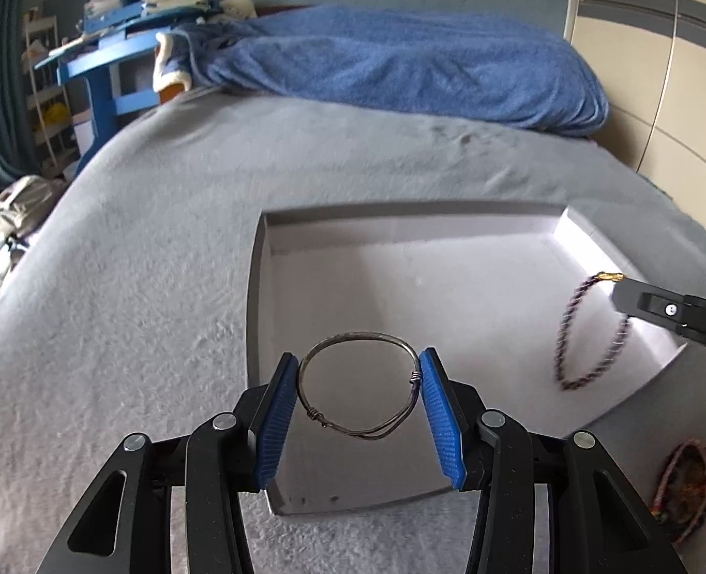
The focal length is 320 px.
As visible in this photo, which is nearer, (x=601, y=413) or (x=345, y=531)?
(x=345, y=531)

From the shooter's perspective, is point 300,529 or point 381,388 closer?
point 300,529

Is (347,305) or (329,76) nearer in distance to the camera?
(347,305)

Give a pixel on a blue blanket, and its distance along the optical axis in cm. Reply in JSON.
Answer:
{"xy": [402, 64], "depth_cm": 68.8}

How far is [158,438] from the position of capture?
126 mm

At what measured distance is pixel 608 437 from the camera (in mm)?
130

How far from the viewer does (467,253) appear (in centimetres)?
24.8

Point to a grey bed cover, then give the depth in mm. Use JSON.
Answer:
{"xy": [128, 302], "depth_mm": 186}

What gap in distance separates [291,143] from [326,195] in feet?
0.575

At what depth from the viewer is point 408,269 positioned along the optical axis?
23.1 centimetres

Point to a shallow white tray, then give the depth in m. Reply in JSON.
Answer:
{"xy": [257, 302], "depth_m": 0.166}

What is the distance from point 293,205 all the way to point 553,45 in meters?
1.069

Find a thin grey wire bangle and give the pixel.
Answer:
(356, 386)

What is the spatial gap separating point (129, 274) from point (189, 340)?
9.2cm

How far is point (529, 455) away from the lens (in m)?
0.061

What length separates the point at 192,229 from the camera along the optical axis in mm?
256

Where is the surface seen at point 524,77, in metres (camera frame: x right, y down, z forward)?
(0.496, -0.609, 0.679)

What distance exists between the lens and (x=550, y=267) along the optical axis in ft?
0.795

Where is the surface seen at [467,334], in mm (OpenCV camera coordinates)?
(71, 30, 189)

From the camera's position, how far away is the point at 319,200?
0.306 m

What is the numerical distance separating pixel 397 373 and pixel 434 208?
5.40 inches
